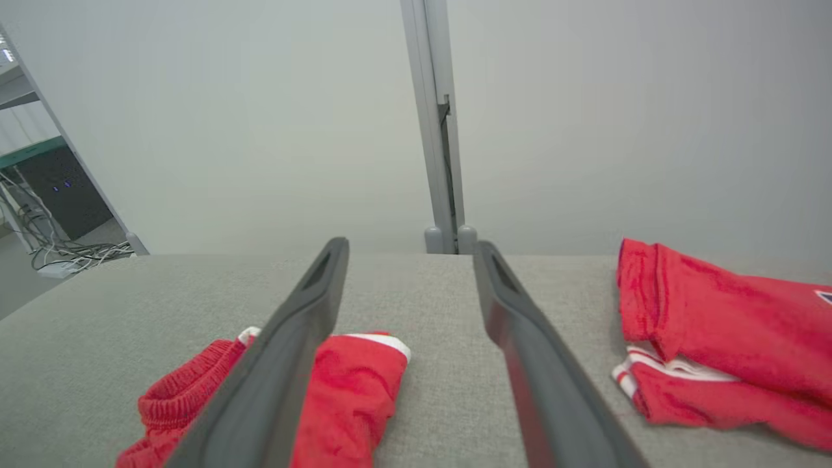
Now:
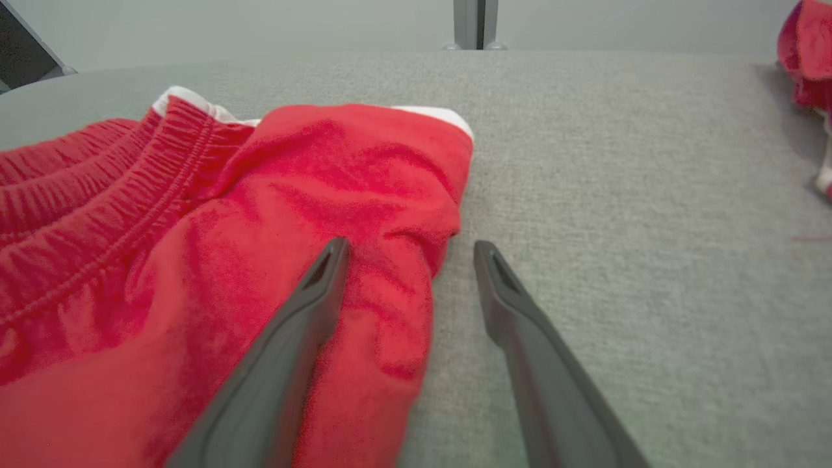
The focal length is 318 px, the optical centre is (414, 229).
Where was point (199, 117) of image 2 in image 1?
hidden
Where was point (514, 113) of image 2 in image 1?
[446, 321]
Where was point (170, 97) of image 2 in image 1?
[249, 335]
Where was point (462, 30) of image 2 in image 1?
[441, 216]
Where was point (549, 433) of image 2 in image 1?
on the gripper
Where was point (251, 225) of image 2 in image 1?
hidden
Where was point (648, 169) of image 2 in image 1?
hidden
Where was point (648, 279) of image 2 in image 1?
[498, 445]
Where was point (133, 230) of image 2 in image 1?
hidden
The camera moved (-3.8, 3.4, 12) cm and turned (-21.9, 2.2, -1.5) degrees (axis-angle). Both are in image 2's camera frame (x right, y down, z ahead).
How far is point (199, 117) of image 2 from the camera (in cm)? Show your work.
In image 1: hidden, so can't triangulate
Depth by eye ≈ 12.5 cm
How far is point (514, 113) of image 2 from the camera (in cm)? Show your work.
In image 1: (446, 321)
Lens distortion: small
With the camera's turn undone = (446, 321) rotated by (21.9, -2.2, 1.5) degrees = (432, 197)
Disparity in y = 197 - 113 = 84 px
Pixels from centre = 197 - 229 = -32 px
Depth = (focal length × move down - pixels from centre × move ahead) / disparity = (318 × 3.4 - (-32) × 12) / 84 = (1081.2 - (-384)) / 84 = 1465.2 / 84 = 17.4 cm
